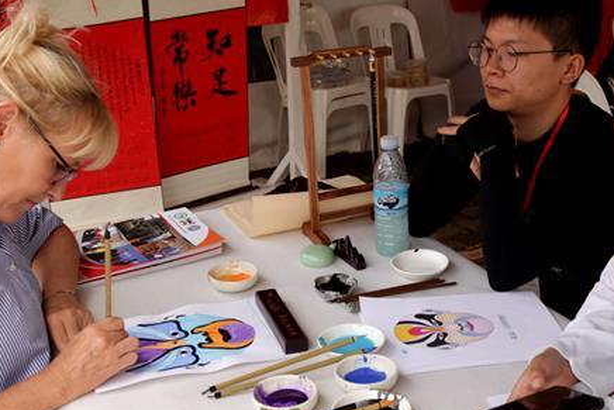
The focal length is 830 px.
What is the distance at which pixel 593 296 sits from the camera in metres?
1.45

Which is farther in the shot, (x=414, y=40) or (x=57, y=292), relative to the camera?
(x=414, y=40)

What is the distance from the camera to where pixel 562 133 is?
198 centimetres

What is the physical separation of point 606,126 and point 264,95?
3035 mm

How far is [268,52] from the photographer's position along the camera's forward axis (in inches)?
183

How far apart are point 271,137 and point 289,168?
779 millimetres

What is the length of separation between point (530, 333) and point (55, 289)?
924mm

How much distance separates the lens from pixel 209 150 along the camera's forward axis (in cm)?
408

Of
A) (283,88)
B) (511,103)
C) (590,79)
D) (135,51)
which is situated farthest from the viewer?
(283,88)

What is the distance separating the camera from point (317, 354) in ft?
4.71

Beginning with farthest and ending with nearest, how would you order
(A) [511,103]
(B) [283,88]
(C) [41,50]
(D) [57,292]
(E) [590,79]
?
(B) [283,88]
(E) [590,79]
(A) [511,103]
(D) [57,292]
(C) [41,50]

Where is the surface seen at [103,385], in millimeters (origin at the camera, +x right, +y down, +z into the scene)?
(-333, 297, 1388)

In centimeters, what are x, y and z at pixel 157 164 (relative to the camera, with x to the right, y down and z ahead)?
(-68, -18, 384)

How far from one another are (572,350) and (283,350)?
19.6 inches

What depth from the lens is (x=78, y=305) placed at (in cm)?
165

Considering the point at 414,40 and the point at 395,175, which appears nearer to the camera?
the point at 395,175

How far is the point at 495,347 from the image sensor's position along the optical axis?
146 centimetres

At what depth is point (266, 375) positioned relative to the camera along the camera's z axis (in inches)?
54.9

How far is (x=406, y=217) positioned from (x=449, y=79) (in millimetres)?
3674

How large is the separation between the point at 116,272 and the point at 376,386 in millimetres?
736

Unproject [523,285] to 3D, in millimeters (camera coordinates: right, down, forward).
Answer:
(459, 170, 1735)

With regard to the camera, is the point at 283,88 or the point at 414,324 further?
the point at 283,88

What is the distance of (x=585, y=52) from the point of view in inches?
78.9
